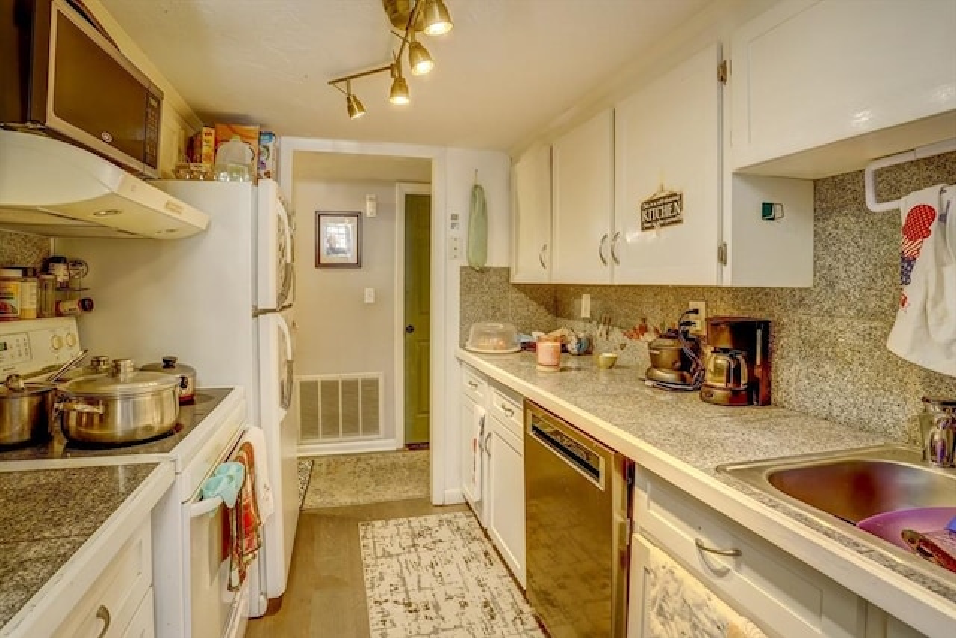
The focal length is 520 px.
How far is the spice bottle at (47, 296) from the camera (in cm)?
161.3
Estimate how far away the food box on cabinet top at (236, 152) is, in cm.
239.3
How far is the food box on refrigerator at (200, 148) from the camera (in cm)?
227.5
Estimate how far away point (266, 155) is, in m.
2.55
